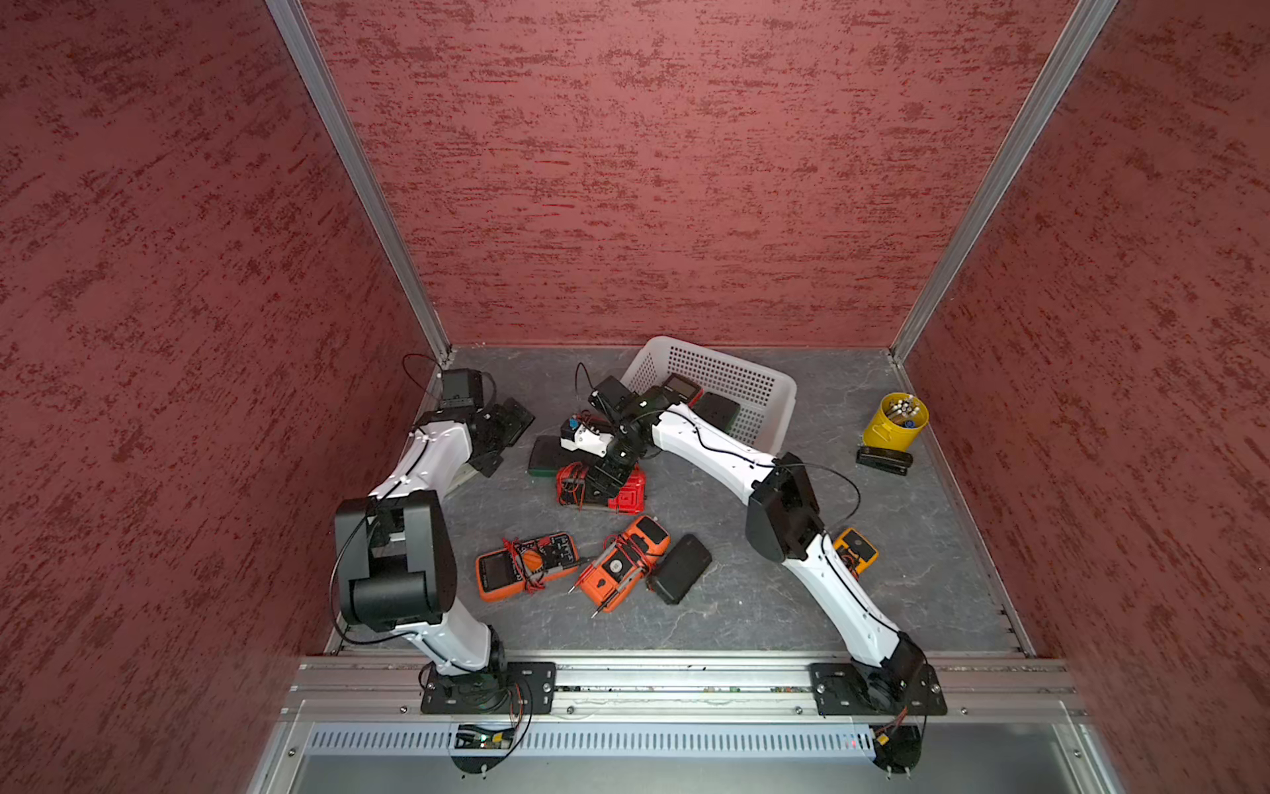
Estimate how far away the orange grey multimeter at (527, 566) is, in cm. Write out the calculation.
Endpoints: (476, 580), (578, 552)
True span: about 17.7 cm
Span in pixels = sqrt((578 - 476)^2 + (580 - 552)^2) = 106 px
Focal length: about 480 px
Depth = focal length * true span / span in pixels = 480 * 17.7 / 106 = 80.2 cm
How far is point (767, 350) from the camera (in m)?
1.24
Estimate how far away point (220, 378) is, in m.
0.62
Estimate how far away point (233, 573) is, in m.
0.65
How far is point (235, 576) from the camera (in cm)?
64.9
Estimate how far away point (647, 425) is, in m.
0.69
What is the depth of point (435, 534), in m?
0.47
